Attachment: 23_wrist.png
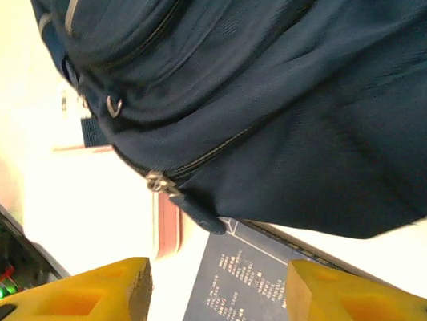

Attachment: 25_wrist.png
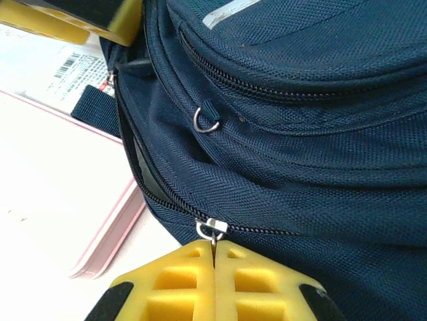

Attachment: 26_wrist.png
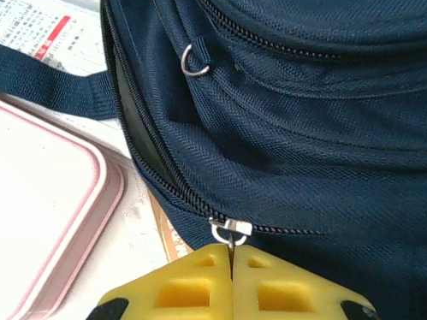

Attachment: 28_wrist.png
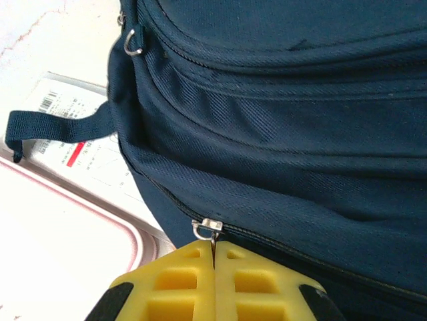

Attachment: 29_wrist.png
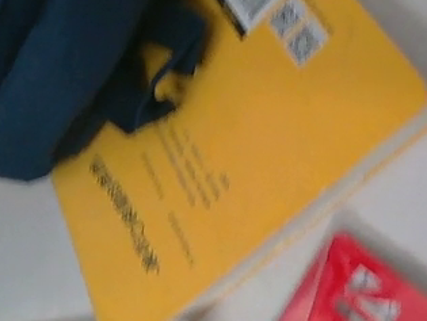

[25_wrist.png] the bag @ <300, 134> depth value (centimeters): 10
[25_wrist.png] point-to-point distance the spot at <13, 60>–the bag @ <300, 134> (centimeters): 34
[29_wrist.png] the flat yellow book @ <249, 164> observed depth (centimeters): 24
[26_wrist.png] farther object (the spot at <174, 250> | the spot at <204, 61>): spot at <174, 250>
